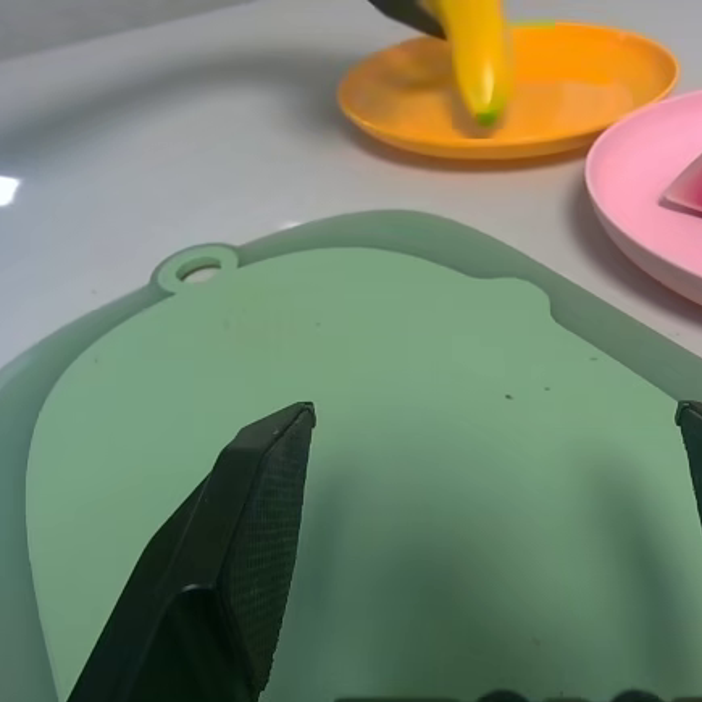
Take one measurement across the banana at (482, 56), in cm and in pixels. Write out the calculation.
True size ≈ 3.2 cm
Endpoints: (452, 67), (510, 47)
Size in the image = √((510 - 452)² + (67 - 47)²) = 61 px
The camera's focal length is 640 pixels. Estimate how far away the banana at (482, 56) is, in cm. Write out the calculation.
Depth = focal length · true size / size in the image = 640 · 3.2 / 61 = 33.6 cm
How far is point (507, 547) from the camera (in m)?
0.175
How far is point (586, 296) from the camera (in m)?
0.250
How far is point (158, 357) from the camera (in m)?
0.241
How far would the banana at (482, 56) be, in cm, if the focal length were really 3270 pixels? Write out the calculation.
Depth = focal length · true size / size in the image = 3270 · 3.2 / 61 = 171.5 cm
